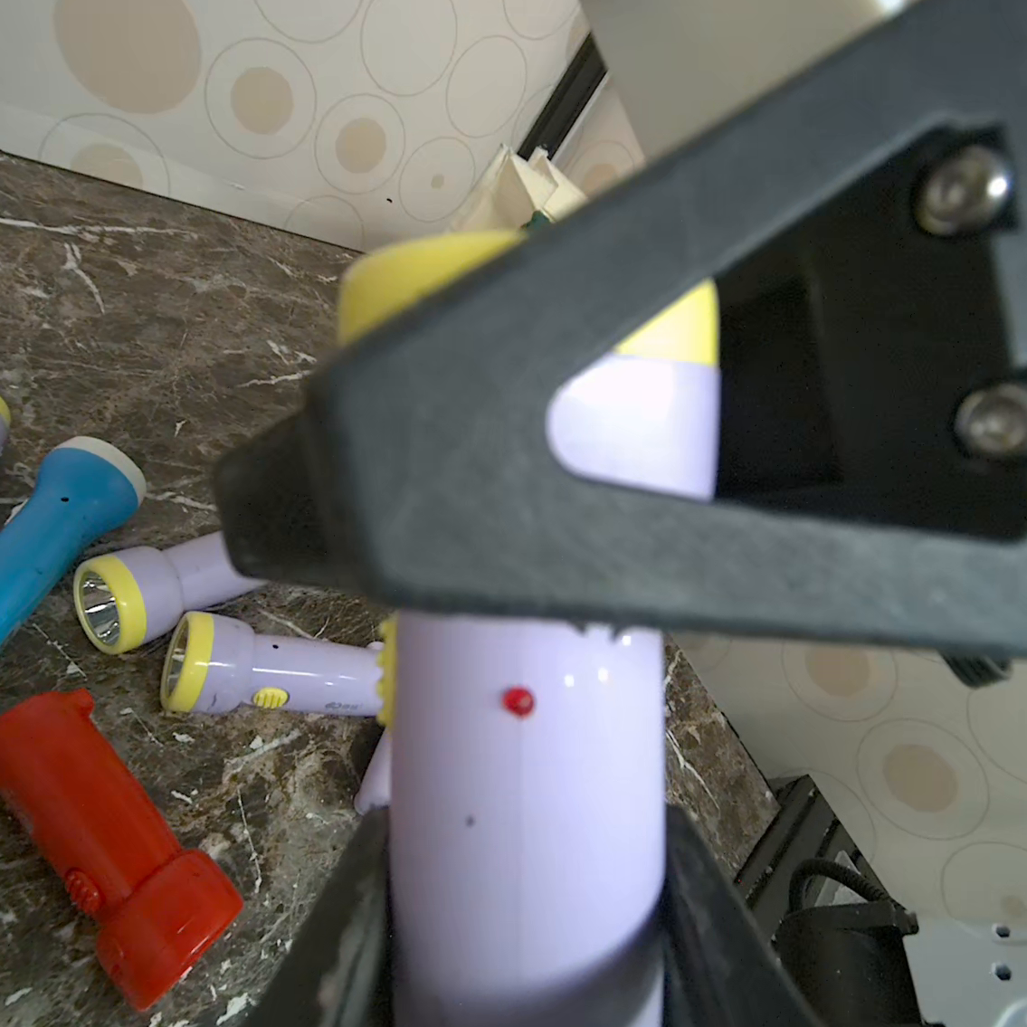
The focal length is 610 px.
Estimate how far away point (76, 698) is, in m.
0.265
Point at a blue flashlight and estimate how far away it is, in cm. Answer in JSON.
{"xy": [89, 489], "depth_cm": 30.8}
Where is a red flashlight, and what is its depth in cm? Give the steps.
Location: (156, 892)
Edge pixels: (7, 712), (194, 962)
Apparent size = sqrt((194 - 7)^2 + (962 - 712)^2) = 312 px
Physical size ≈ 11.9 cm
Depth = focal length * physical size / apparent size = 610 * 11.9 / 312 = 23.3 cm
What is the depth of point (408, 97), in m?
0.656
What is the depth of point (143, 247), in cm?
50.3
